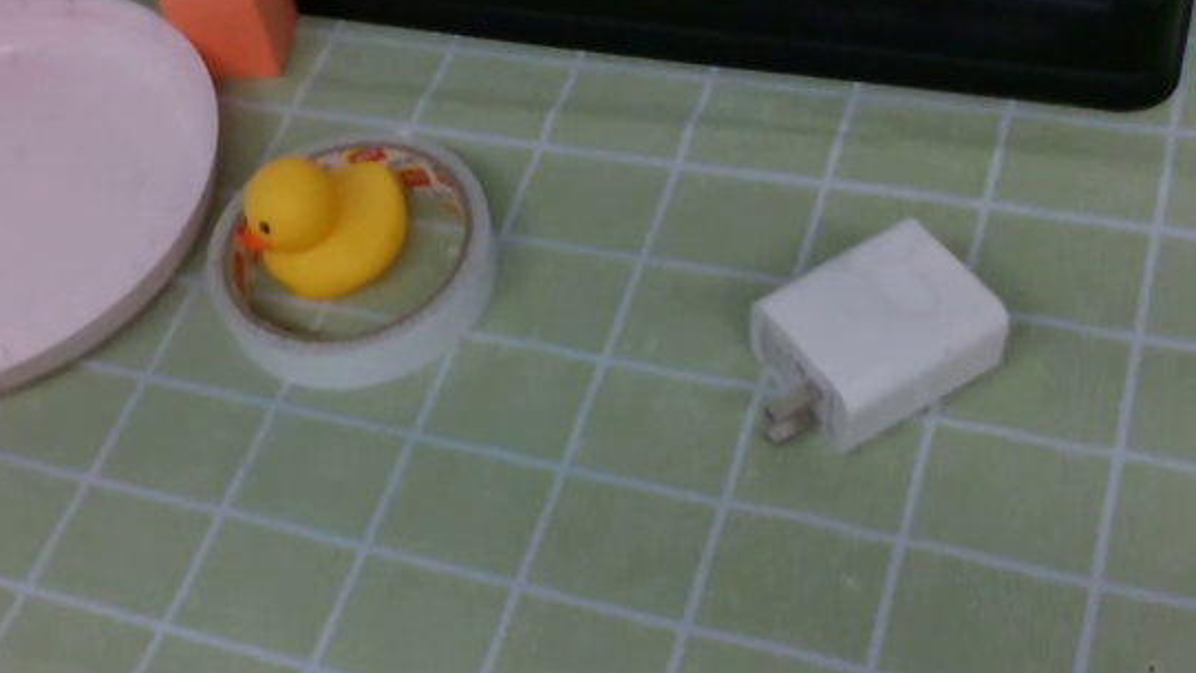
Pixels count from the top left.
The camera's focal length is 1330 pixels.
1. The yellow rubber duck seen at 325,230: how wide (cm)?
I'd put it at 4.9 cm.
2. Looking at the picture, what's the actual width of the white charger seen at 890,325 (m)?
It measures about 0.059 m.
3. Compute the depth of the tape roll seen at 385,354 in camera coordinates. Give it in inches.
Maybe 15.9 in.
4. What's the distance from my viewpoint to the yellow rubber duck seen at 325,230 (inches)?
Estimated at 15.9 in.
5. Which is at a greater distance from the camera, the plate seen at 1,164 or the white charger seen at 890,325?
Farther: the plate
